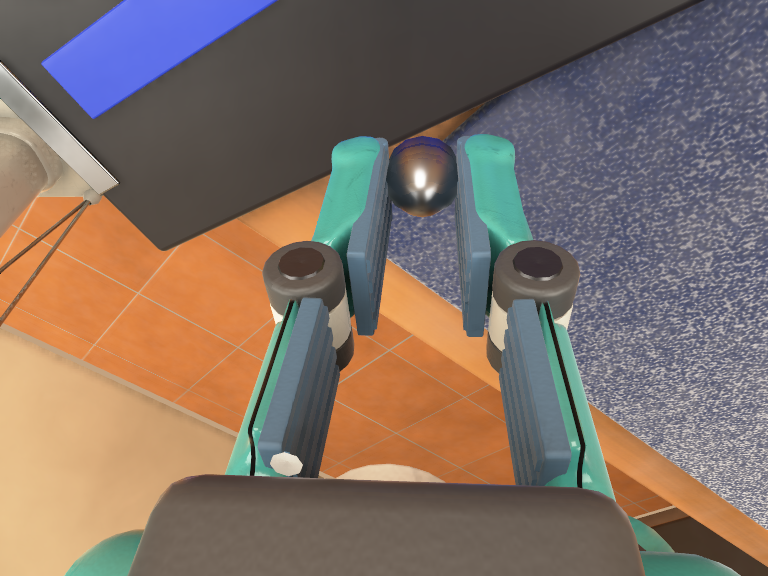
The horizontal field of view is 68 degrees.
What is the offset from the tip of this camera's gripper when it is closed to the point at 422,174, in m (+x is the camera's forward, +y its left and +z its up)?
(-0.004, 0.000, 0.008)

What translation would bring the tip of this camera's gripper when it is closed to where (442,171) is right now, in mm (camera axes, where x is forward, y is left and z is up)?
(-3, -5, 9)

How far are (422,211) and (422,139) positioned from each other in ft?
0.061

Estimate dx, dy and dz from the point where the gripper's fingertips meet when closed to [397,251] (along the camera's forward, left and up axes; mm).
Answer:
(139, 2, 0)

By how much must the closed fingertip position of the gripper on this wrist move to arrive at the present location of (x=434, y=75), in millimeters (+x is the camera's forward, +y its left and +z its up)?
(70, -9, 59)

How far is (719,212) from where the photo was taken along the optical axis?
24.5 centimetres

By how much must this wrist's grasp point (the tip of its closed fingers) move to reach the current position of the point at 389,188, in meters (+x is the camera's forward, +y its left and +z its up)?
(0.003, 0.008, 0.006)

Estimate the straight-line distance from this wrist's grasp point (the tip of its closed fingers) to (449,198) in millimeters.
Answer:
8

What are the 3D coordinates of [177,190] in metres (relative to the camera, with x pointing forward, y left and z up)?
(0.252, 0.092, 0.043)

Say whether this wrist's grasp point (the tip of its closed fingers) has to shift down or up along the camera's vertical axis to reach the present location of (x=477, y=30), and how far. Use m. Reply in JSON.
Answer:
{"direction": "up", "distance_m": 0.070}

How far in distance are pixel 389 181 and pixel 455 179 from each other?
0.052 ft

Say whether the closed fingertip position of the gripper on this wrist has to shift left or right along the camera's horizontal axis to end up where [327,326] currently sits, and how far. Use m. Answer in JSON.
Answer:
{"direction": "left", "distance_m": 0.019}

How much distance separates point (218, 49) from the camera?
8.12 inches

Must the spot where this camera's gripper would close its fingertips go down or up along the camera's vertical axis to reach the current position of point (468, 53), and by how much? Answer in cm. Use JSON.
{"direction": "up", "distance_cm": 6.4}

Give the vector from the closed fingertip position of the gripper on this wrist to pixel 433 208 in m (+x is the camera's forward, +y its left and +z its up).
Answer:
(-0.002, -0.003, 0.001)

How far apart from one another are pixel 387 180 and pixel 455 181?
0.016 meters

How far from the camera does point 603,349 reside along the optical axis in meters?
0.314

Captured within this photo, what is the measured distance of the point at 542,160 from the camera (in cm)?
23.4

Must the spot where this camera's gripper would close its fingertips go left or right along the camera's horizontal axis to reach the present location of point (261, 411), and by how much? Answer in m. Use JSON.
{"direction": "left", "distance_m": 0.027}

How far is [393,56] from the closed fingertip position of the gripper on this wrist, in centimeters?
9.3
